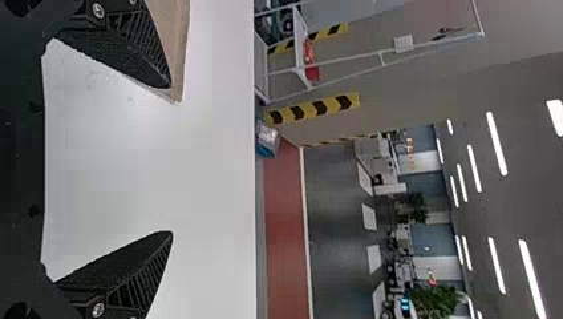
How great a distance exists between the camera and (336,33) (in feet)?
7.65

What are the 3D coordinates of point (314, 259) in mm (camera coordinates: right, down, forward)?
(309, 1110, 3147)

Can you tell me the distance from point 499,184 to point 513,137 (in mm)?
1492

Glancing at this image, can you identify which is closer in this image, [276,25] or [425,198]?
[276,25]

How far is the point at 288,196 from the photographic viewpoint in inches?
109.63

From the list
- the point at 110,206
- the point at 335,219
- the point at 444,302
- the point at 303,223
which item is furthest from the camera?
the point at 444,302

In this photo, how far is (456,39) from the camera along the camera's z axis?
1.73 meters

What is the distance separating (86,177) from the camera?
24.6 centimetres

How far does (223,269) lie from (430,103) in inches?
88.56

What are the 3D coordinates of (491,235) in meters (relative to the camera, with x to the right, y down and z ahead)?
(4.964, 1.869, 6.876)

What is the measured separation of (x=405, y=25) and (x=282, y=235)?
194.1 centimetres

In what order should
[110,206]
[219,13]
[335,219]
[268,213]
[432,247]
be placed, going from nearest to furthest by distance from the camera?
[110,206]
[219,13]
[268,213]
[335,219]
[432,247]

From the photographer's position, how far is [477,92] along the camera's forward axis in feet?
6.84

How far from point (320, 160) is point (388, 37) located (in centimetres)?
205.8

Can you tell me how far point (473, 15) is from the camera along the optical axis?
1.91 metres

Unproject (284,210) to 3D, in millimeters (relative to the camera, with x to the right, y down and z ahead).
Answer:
(-9, 485, 2673)

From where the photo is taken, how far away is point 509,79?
191.4 centimetres

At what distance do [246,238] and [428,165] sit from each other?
13802mm

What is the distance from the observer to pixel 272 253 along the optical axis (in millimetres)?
2351

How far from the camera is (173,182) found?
332mm

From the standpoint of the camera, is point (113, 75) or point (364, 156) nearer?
point (113, 75)

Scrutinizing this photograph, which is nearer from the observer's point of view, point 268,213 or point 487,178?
point 268,213

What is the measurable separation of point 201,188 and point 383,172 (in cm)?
865.2
